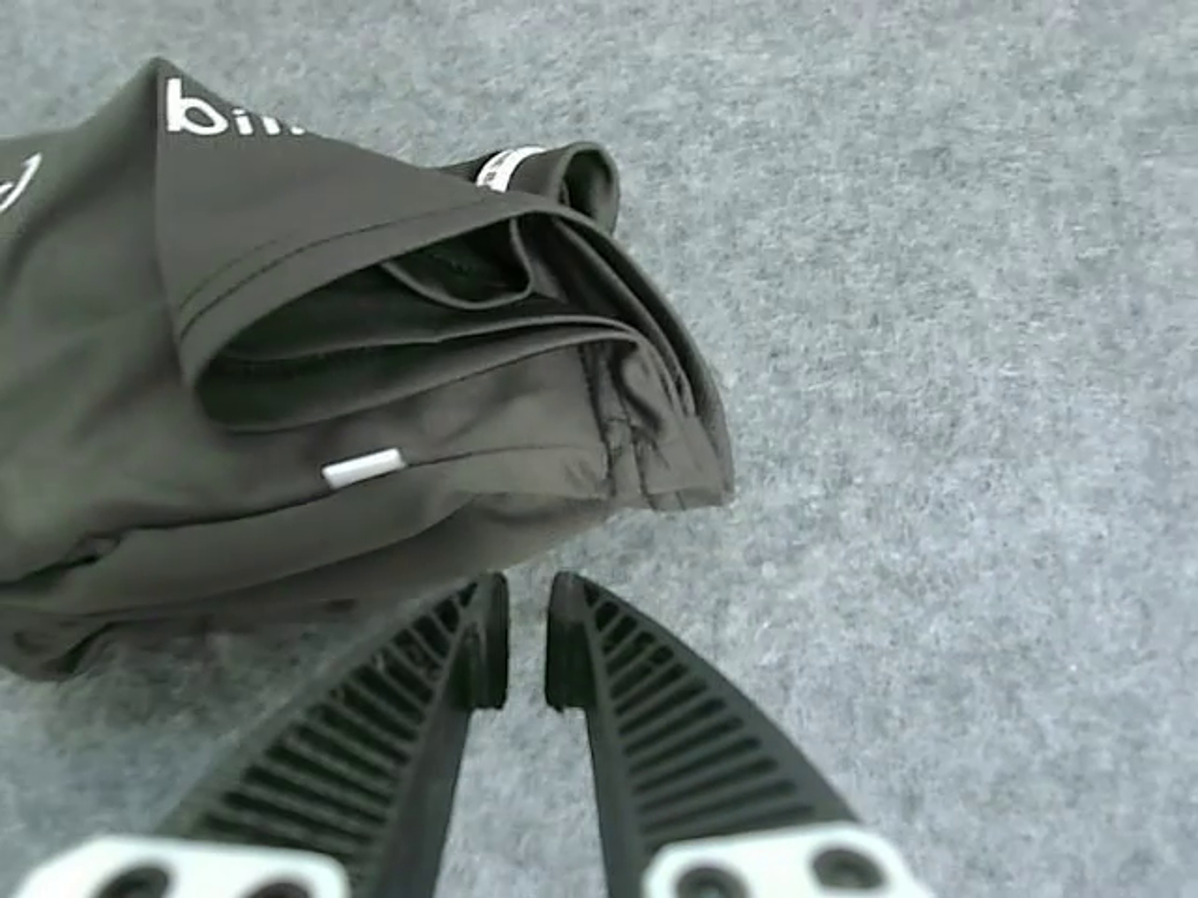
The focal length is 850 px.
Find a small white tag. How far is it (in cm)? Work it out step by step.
Position in the image: (360, 466)
Edges: (323, 479), (401, 458)
Apparent size = √((401 − 323)² + (479 − 458)²) = 81 px
Physical size ≈ 1.4 cm
Depth = focal length × physical size ÷ apparent size = 850 × 1.4 ÷ 81 = 14.7 cm
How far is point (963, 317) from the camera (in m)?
0.218
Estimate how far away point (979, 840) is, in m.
0.183
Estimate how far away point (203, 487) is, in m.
0.143
